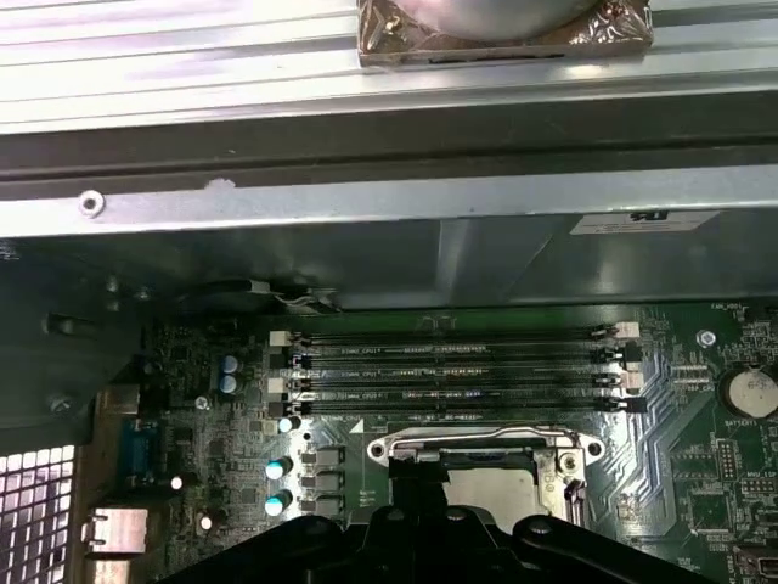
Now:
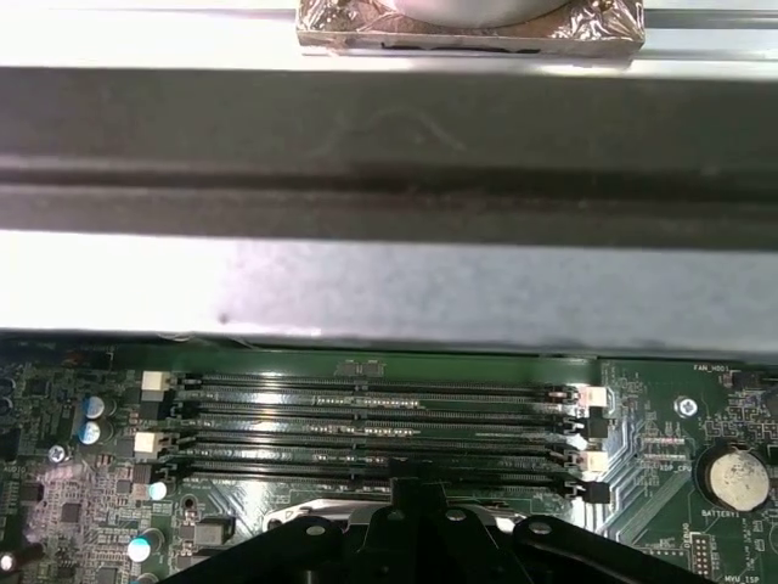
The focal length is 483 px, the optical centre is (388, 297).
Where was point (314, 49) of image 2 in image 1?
[373, 69]
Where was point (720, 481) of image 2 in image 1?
[738, 395]
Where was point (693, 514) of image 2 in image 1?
[718, 424]
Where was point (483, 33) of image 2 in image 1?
[515, 44]
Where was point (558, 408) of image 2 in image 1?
[600, 343]
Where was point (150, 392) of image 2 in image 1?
[277, 347]
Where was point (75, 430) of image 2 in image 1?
[213, 385]
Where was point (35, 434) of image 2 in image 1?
[182, 390]
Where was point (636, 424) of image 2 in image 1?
[665, 354]
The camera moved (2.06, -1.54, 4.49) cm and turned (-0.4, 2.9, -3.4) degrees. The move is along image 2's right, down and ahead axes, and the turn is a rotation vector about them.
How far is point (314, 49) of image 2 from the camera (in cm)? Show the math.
In image 1: (373, 69)
Lens distortion: small
Without the rotation = (373, 69) rotated by (0.4, -2.9, 3.4) degrees = (362, 63)
Disparity in x = 362 - 314 = 48 px
Pixels from centre = 362 - 388 = -26 px
Depth = (focal length × move right - pixels from centre × move ahead) / disparity = (483 × 2.06 - (-26) × 4.49) / 48 = (994.98 - (-116.74)) / 48 = 1111.72 / 48 = 23.2 cm
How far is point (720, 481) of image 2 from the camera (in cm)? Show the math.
In image 1: (738, 395)
Lens distortion: small
Without the rotation = (738, 395) rotated by (0.4, -2.9, 3.4) degrees = (696, 407)
Disparity in y = 407 - 481 = -74 px
Pixels from centre = 407 - 297 = 110 px
Depth = (focal length × move down - pixels from centre × move ahead) / disparity = (483 × (-1.54) - 110 × 4.49) / (-74) = (-743.82 - 493.9) / (-74) = -1237.72 / (-74) = 16.7 cm
